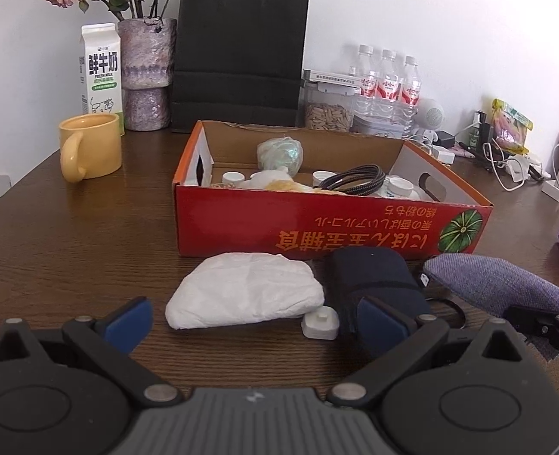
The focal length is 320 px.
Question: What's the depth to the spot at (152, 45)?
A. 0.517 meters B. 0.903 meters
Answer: A

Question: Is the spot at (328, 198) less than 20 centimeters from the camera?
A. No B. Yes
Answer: A

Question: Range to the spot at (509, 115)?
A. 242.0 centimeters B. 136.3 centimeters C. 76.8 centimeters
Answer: C

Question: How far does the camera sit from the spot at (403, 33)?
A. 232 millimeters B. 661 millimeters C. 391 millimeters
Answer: B

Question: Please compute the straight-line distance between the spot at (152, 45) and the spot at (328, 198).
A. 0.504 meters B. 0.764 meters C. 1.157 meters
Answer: A

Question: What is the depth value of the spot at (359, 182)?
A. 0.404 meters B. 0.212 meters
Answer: A

